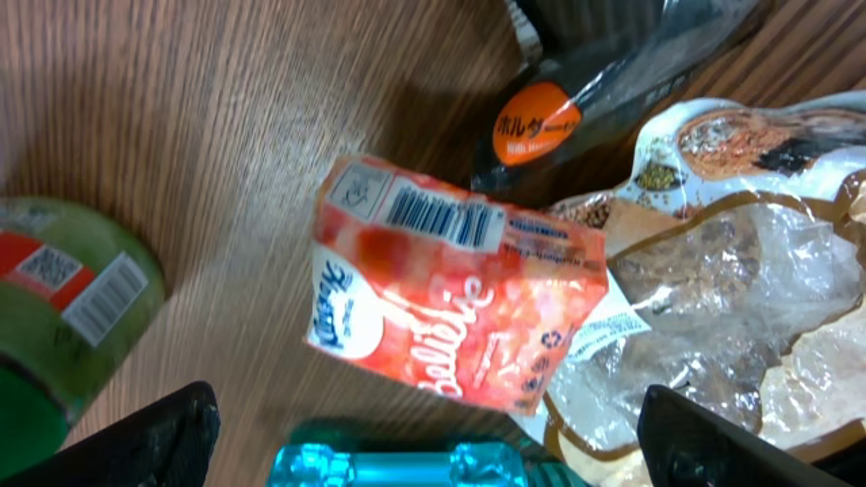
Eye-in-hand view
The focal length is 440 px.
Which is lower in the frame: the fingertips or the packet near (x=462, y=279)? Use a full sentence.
In the frame, the fingertips appear lower than the packet near (x=462, y=279).
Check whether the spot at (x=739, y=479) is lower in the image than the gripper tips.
Yes.
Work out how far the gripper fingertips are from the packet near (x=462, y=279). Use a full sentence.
The gap between the jaw tips and the packet near (x=462, y=279) is about 2.8 centimeters.
